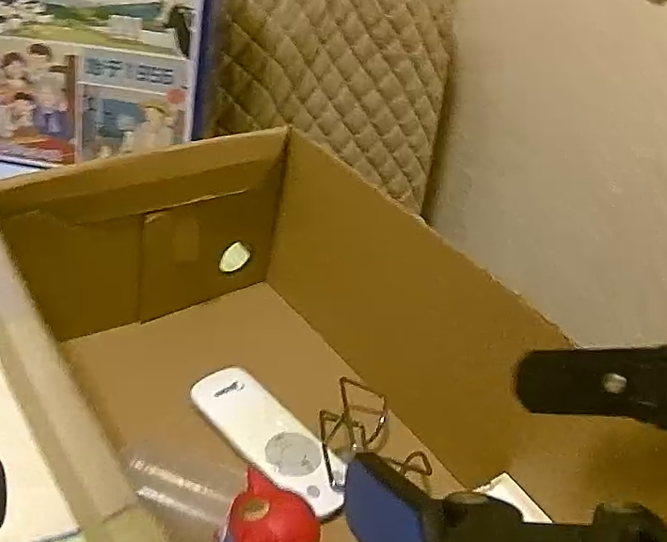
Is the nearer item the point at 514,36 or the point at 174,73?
the point at 174,73

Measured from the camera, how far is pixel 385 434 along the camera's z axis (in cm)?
42.9

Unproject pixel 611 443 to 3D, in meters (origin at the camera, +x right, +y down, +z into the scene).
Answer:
(0.136, 0.079, 0.313)

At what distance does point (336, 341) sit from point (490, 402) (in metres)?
0.135

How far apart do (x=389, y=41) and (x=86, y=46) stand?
0.383m

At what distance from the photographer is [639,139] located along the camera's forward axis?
0.754 metres

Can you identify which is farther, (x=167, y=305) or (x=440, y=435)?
(x=167, y=305)

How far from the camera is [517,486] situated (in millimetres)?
368

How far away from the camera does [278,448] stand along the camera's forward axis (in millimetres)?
382

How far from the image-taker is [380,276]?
1.391 feet

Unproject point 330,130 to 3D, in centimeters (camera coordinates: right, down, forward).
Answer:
(0.0, -16.2, 80.6)

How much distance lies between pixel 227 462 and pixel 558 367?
0.702 feet

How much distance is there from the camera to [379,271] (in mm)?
426

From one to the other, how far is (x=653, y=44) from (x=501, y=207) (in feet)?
1.042

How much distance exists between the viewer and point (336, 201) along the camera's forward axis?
441 mm

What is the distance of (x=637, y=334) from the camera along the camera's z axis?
805 mm

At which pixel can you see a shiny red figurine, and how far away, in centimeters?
[281,537], 28.3 centimeters

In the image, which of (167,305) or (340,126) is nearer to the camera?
(167,305)
